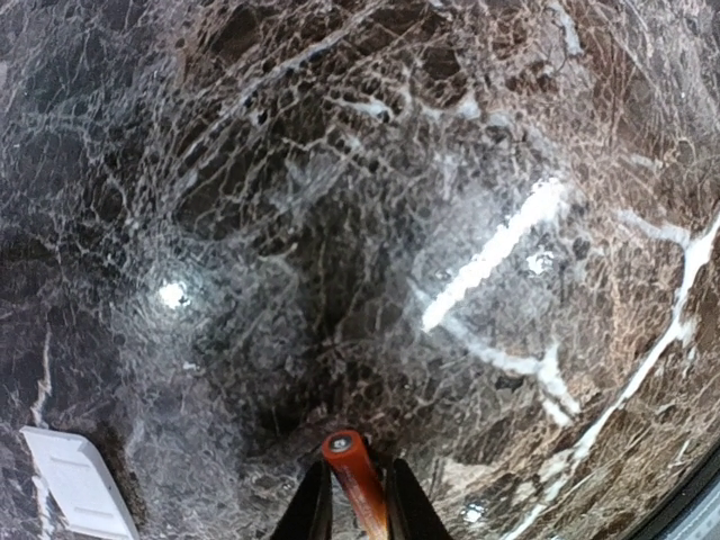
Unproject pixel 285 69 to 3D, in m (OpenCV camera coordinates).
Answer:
(-0.014, -0.042, 0.072)

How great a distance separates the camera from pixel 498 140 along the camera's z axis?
0.08m

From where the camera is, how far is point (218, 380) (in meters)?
0.09

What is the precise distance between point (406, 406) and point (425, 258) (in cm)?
3.8

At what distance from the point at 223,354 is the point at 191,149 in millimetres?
47

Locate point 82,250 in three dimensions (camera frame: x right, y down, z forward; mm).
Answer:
(-65, -5, 78)

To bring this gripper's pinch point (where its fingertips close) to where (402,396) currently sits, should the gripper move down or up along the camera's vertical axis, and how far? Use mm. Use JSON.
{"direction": "up", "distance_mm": 23}

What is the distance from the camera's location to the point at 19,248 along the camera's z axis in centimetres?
7.6

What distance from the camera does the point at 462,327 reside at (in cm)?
8.9

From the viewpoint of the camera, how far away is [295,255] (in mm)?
82

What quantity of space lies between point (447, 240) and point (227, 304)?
51mm

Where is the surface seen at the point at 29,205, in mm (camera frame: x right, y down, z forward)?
(-82, -17, 74)

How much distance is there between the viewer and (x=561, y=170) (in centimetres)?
8.2

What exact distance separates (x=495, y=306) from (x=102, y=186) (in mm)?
97

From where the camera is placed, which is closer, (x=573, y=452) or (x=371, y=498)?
(x=371, y=498)

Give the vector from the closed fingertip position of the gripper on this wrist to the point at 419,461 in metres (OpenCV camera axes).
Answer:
(0.017, -0.001, 0.006)

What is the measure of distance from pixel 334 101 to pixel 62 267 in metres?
0.08

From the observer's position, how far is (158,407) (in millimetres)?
89

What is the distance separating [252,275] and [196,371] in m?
0.03

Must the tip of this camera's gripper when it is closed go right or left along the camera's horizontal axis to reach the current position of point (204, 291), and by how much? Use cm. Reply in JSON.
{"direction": "left", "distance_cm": 3.5}

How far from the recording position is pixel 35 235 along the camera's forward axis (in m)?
0.08

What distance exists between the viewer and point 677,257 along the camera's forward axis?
0.09m

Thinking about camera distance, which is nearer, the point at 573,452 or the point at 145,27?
the point at 145,27

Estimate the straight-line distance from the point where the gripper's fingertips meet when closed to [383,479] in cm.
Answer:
0.9
